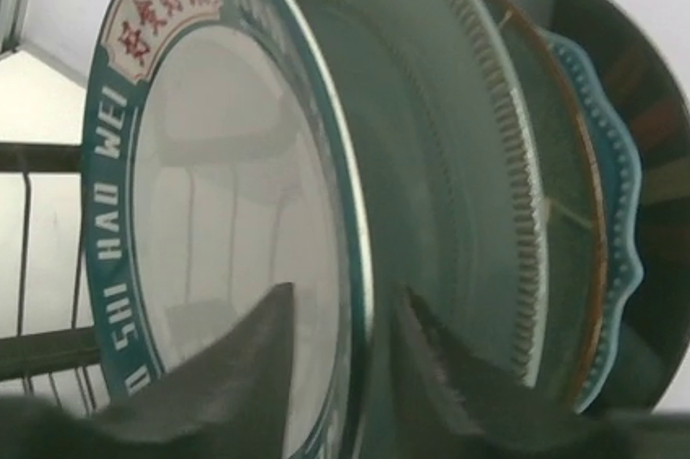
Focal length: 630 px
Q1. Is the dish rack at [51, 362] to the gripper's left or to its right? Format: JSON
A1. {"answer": "left"}

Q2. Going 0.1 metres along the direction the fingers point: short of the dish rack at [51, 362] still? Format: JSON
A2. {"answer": true}

